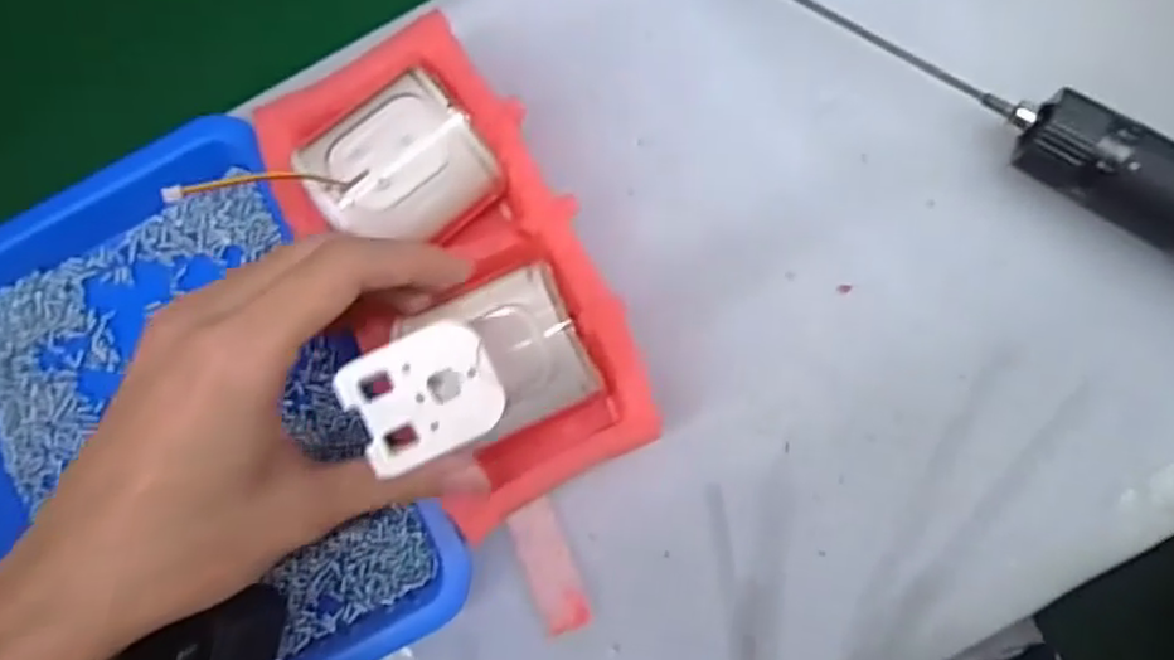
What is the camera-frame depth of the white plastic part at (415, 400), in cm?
19.3
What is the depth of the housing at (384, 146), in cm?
31.4
